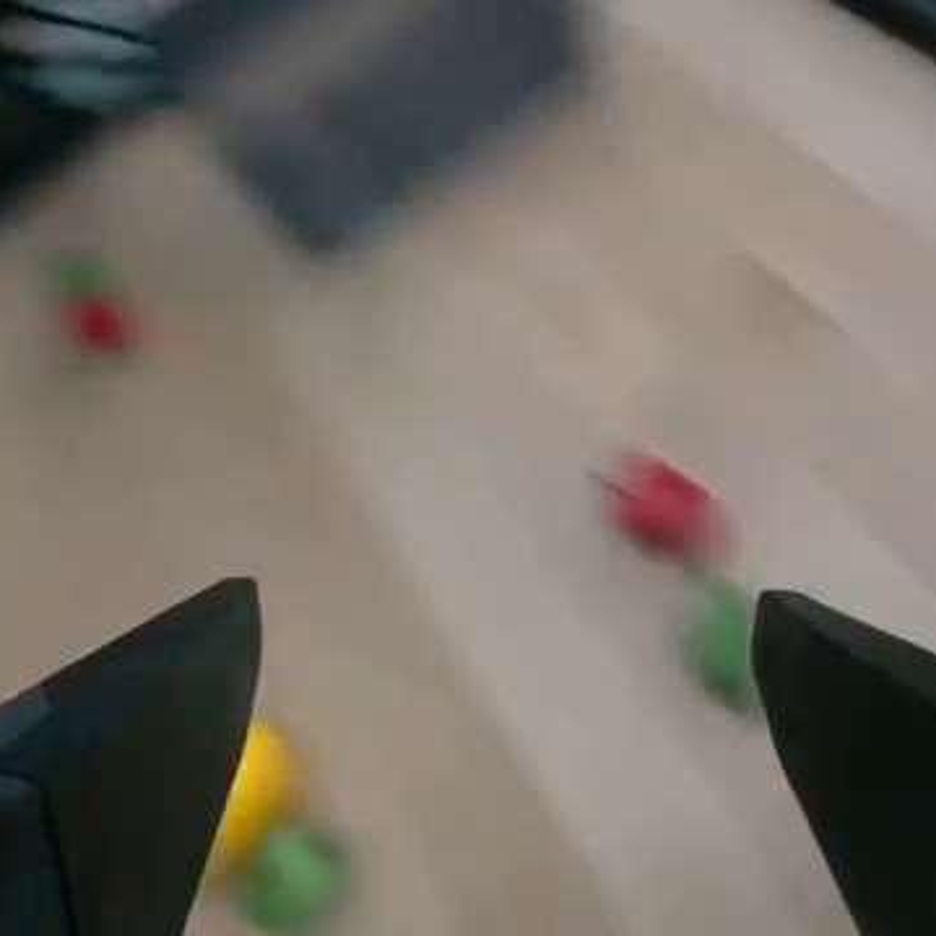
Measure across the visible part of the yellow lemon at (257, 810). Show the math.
Real size: about 4.5 cm
Edge pixels: (240, 865), (281, 739)
Apparent size = sqrt((281 - 240)^2 + (865 - 739)^2) = 133 px
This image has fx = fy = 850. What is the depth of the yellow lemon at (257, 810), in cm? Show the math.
Depth = focal length * real size / apparent size = 850 * 4.5 / 133 = 28.8 cm
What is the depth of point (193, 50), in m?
0.40
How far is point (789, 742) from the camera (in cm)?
9.8
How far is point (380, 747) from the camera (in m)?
0.32
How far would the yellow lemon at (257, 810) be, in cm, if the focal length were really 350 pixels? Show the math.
Depth = focal length * real size / apparent size = 350 * 4.5 / 133 = 11.8 cm
